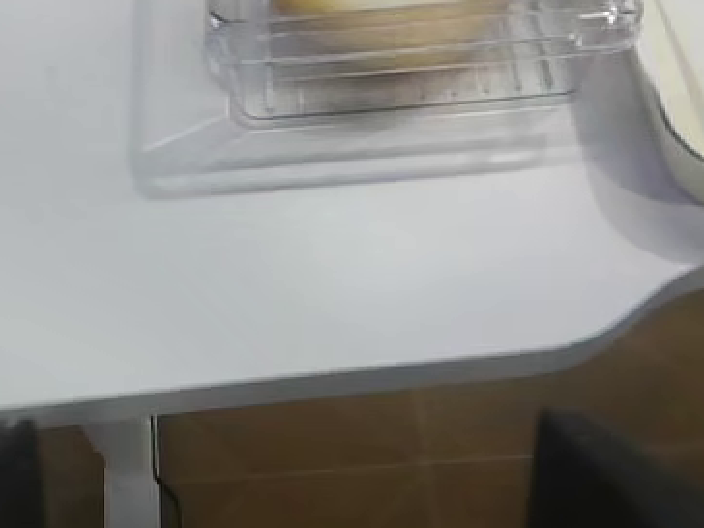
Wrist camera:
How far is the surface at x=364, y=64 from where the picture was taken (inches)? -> 11.9
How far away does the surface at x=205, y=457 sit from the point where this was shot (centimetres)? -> 113.5
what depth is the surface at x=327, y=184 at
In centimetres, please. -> 32.4
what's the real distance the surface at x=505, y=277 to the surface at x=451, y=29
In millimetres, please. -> 79
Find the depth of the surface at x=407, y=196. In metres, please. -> 0.322
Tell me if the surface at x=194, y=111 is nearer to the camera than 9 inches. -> No
